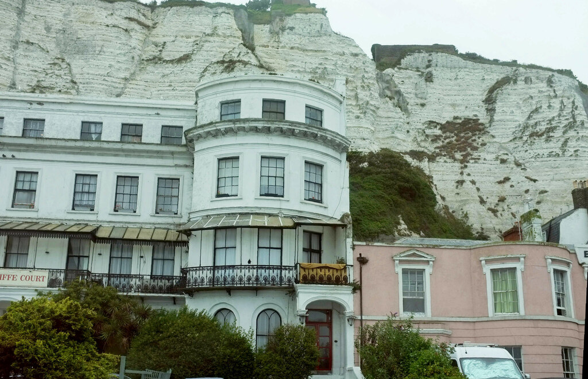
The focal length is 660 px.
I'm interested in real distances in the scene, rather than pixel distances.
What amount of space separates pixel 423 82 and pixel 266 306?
55.7 meters

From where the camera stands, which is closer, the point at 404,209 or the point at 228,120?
the point at 228,120

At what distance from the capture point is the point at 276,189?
2956 centimetres

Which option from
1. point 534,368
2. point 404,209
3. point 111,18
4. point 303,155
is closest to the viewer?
point 534,368

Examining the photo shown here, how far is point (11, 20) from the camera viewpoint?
65.2 metres

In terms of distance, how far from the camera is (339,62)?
72812 millimetres

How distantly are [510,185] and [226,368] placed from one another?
49696 millimetres

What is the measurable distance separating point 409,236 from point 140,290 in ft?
92.7

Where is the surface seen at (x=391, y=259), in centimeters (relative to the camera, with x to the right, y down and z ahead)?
(410, 295, 2775)

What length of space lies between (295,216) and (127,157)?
9.02 metres

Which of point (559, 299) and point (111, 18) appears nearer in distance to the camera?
point (559, 299)

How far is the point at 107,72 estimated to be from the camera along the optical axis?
216 ft

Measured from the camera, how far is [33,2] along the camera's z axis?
68750mm

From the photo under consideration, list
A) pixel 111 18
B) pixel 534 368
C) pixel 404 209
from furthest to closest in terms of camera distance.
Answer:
pixel 111 18, pixel 404 209, pixel 534 368

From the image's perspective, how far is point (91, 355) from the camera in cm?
1784

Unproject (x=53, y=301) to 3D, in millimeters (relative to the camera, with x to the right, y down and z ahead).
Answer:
(-6911, 3221, 19000)

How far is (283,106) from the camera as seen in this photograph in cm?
3098

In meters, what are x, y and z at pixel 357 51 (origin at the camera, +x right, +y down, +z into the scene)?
(7.14, -15.47, 74.50)

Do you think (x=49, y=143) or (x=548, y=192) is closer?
(x=49, y=143)

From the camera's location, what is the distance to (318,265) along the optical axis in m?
26.9

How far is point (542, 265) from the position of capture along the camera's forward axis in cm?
2703

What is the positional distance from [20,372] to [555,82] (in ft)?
228

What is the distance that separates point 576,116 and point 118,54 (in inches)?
1883
